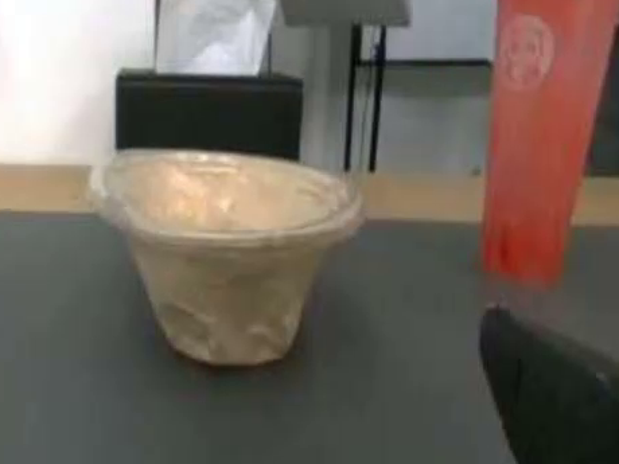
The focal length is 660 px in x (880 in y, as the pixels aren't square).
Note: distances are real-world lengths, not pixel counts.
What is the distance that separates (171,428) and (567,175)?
0.33 m

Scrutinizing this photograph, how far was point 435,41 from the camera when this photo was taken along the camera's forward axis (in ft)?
8.86

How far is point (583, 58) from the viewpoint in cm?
47.6

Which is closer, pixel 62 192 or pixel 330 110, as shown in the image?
pixel 62 192

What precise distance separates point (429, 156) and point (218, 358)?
8.520ft

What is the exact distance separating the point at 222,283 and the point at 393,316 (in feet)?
0.53

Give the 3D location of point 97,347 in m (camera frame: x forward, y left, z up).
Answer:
(0.354, 0.120, -0.048)

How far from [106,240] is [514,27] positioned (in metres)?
0.32

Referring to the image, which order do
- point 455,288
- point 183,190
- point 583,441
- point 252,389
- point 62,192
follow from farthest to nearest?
1. point 62,192
2. point 455,288
3. point 183,190
4. point 252,389
5. point 583,441

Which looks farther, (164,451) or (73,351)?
(73,351)

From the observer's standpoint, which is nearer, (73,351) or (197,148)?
(73,351)

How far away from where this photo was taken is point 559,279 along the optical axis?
1.737ft

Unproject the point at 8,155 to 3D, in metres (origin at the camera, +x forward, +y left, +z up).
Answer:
(0.774, 0.375, 0.076)

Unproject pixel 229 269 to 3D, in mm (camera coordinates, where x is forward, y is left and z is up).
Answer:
(294, 37, -13)

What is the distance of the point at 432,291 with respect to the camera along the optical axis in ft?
1.58

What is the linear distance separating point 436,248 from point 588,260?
119 mm

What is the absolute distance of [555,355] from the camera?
110 millimetres

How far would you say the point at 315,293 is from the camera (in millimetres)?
457

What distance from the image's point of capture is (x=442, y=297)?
18.64 inches

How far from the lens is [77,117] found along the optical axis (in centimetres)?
78.9

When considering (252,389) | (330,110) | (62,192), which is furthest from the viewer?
(330,110)

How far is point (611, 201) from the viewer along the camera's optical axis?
79.8 centimetres

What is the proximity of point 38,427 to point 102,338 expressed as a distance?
89 mm
